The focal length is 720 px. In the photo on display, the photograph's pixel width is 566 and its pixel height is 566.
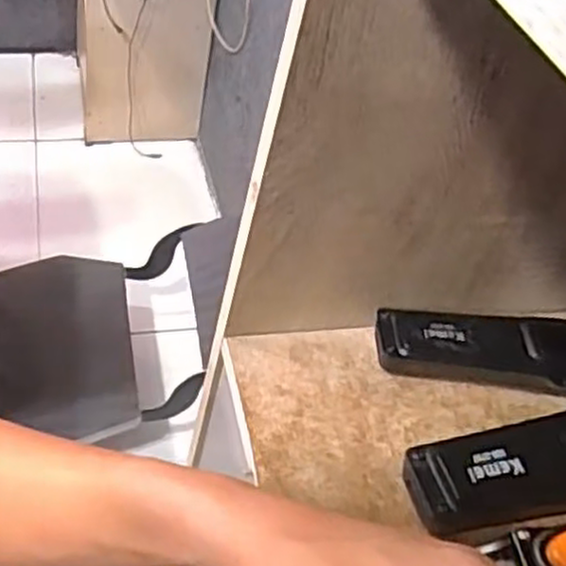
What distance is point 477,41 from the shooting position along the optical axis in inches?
11.88

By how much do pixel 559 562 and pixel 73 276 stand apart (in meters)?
1.071

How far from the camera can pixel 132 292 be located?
1.490 meters

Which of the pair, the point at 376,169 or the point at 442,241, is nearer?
the point at 376,169

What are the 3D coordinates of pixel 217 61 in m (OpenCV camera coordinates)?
(-0.142, -0.492, 1.559)

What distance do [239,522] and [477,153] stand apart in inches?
7.68

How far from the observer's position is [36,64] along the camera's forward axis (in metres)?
1.827

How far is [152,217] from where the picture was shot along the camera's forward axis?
64.55 inches

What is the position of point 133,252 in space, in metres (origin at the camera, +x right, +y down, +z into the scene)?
(-0.324, -0.066, 1.562)

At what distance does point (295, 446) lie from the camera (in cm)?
40.6

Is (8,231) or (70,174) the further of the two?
(70,174)

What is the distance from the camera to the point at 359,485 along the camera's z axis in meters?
0.404

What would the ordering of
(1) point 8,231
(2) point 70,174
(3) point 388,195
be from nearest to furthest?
1. (3) point 388,195
2. (1) point 8,231
3. (2) point 70,174

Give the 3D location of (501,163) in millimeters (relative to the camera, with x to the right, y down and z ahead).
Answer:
(102, -60, 369)

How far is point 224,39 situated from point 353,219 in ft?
4.032

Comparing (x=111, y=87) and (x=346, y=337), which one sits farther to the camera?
(x=111, y=87)

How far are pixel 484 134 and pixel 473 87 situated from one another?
3.2 cm

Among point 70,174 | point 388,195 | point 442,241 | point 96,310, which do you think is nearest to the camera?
point 388,195

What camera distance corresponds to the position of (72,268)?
131.7 centimetres

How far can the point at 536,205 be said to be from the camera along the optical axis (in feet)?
1.330

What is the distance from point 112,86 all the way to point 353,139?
1413 millimetres

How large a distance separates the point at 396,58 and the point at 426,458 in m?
0.195

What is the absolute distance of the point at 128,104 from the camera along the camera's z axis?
5.401ft
